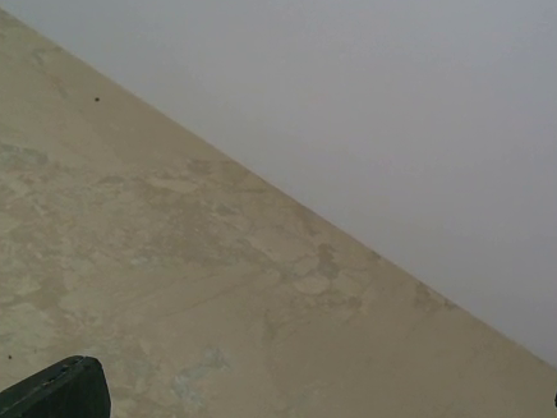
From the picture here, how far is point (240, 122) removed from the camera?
56.9 cm

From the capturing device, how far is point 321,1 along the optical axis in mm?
456

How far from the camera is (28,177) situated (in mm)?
476

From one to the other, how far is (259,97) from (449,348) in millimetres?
341

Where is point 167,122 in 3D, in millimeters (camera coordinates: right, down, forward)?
(-127, -101, 599)

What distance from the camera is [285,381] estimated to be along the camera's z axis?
435 millimetres

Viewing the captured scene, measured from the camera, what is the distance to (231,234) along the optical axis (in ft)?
1.713

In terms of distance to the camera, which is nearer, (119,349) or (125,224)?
(119,349)

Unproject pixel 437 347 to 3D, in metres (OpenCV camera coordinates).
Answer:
(0.172, 0.150, 0.526)

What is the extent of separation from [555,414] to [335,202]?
0.343 metres

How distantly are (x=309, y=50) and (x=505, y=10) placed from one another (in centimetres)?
18.1

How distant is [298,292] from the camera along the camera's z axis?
50.5 cm

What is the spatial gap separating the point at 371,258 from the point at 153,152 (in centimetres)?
27.0

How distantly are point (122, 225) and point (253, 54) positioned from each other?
213mm

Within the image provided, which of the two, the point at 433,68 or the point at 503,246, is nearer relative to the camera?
the point at 433,68

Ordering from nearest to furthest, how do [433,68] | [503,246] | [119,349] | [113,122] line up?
[119,349], [433,68], [503,246], [113,122]

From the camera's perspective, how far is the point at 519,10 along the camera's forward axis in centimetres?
39.0

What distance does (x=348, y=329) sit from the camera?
49.8 cm

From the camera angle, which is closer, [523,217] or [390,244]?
[523,217]

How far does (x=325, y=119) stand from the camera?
0.523 m

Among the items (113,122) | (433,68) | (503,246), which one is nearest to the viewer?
(433,68)

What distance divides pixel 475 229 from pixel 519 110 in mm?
141

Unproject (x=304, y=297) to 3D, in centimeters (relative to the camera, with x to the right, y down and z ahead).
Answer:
(2.7, 8.9, 50.4)
